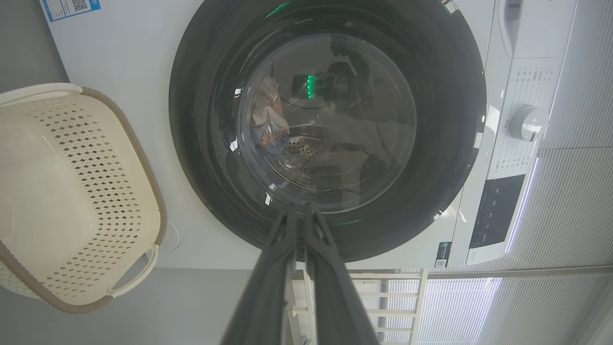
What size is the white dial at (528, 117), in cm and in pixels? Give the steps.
True span ≈ 6.4 cm
Edge pixels: (521, 139), (533, 105)
Span in the image = √((533 - 521)² + (139 - 105)²) = 36 px
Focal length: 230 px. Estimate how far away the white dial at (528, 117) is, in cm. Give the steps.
Distance = focal length × true span / span in the image = 230 × 6.4 / 36 = 40.9 cm
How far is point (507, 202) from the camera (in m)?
0.497
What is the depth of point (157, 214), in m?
0.460
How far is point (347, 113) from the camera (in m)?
0.442
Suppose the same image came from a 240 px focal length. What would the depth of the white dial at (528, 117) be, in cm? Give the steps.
Distance = focal length × true span / span in the image = 240 × 6.4 / 36 = 42.7 cm
